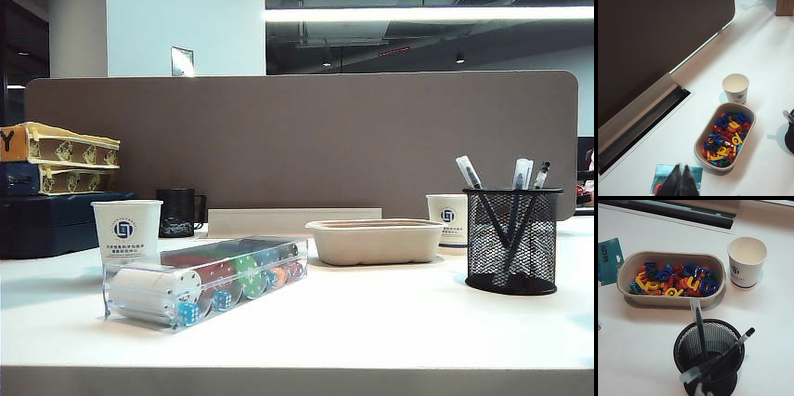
closer to camera (point <606, 351> vs the dark-barrelled pen at <699, 333>): the dark-barrelled pen at <699, 333>
point <619, 214> rearward offset from the container at <710, 354>: 11.1 inches
point <692, 256> camera range: 20.5 inches
